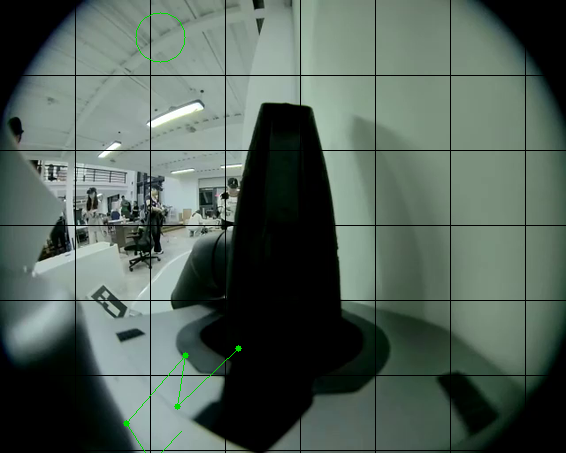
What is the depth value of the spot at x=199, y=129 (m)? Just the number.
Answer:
2.2
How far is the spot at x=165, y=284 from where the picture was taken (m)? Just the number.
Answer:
0.7
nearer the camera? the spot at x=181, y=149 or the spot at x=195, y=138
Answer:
spot at x=195, y=138
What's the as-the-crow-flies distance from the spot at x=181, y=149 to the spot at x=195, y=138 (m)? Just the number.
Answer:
1.0
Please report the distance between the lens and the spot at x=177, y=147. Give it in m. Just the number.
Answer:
3.0
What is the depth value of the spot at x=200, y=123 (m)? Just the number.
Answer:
2.1
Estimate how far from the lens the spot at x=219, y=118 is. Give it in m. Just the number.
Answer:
2.1
